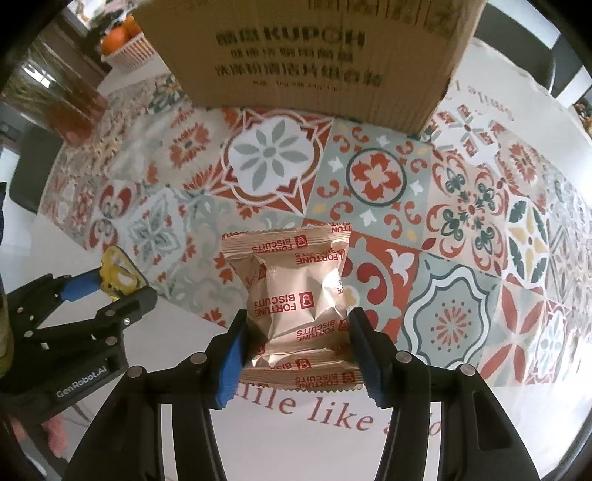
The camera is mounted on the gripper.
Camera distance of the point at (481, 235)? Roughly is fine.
6 in

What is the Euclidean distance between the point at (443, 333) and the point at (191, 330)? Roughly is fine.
8 in

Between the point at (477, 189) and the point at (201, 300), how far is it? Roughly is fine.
10 in

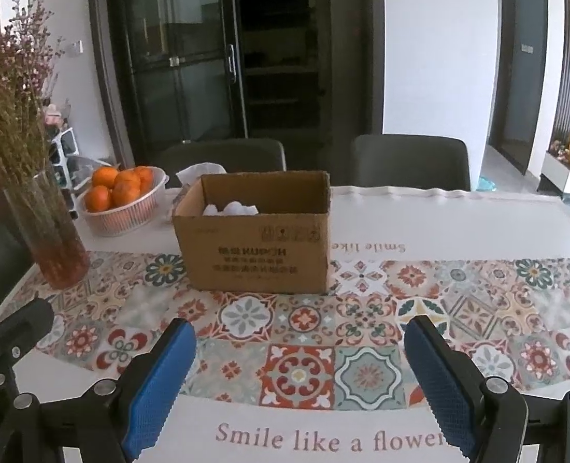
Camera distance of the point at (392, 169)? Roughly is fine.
33 in

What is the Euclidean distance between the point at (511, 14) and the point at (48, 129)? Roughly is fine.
174 in

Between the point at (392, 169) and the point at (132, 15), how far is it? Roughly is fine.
66 in

